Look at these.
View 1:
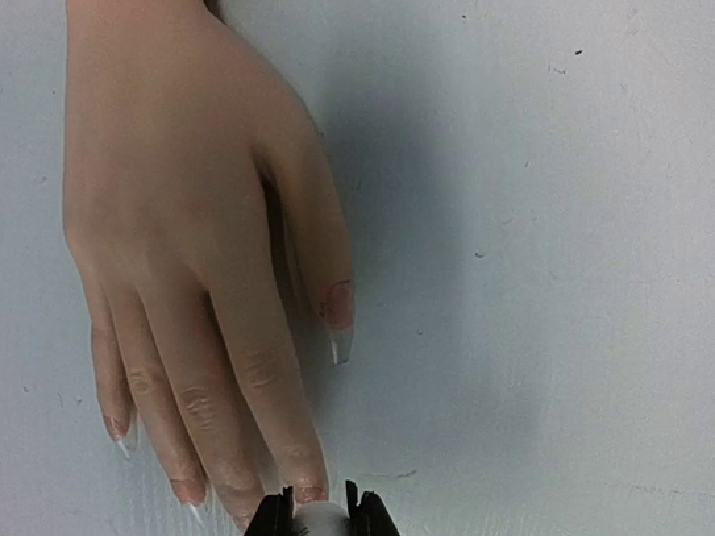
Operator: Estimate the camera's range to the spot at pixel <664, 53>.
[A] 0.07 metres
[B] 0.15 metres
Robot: [B]
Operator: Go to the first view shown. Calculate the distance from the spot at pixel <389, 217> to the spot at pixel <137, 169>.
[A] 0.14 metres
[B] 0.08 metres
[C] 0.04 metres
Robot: [B]
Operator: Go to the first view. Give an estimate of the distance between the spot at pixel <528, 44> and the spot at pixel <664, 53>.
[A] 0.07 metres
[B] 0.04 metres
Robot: [A]
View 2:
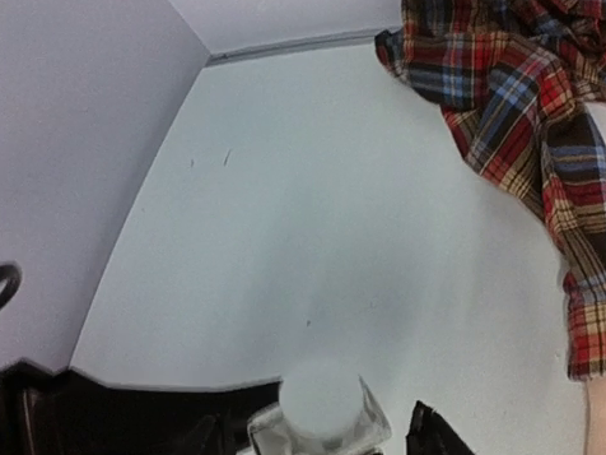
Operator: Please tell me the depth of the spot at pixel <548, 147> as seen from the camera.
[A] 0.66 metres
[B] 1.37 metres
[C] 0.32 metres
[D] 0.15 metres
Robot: [C]
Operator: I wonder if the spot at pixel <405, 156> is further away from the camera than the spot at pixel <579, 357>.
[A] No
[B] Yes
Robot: [B]
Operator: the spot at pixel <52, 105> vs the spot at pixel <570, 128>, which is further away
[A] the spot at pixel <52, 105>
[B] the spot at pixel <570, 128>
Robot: [A]
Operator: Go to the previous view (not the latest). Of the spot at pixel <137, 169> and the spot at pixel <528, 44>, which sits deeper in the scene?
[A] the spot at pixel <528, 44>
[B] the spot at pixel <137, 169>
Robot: [A]
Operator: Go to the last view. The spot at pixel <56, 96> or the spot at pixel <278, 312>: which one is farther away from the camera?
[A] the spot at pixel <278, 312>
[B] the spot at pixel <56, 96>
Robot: [B]
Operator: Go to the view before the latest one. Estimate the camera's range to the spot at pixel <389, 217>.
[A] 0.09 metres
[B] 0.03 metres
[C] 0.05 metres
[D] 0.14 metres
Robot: [D]
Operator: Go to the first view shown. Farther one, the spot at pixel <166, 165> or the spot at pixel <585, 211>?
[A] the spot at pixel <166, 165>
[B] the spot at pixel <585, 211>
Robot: [B]
